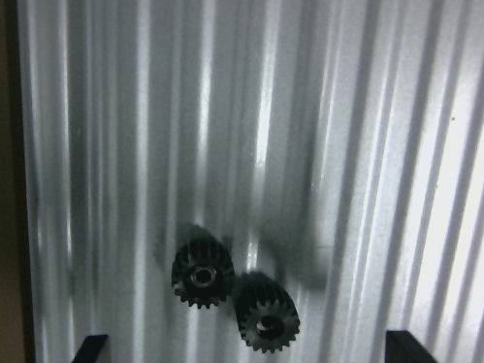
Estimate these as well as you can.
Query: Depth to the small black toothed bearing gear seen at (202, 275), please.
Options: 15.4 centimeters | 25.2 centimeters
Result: 15.4 centimeters
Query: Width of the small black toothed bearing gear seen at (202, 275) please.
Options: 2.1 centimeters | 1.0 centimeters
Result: 2.1 centimeters
